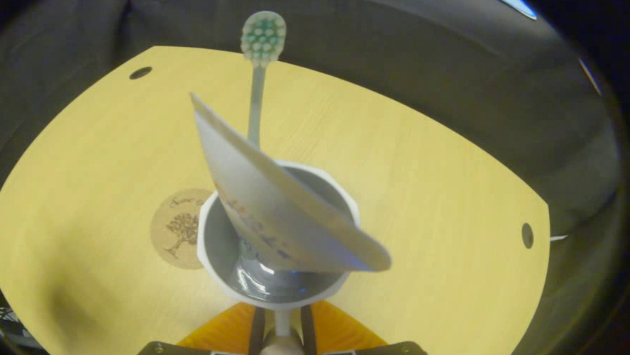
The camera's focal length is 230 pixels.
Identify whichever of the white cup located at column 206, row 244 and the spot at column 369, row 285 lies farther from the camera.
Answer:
spot at column 369, row 285
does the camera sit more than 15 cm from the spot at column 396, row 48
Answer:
Yes.
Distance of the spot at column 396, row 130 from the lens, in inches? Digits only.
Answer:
12.7
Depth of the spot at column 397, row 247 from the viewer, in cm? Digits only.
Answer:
22.3
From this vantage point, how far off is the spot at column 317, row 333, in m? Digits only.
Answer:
0.084
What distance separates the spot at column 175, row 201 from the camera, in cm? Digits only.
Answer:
20.7
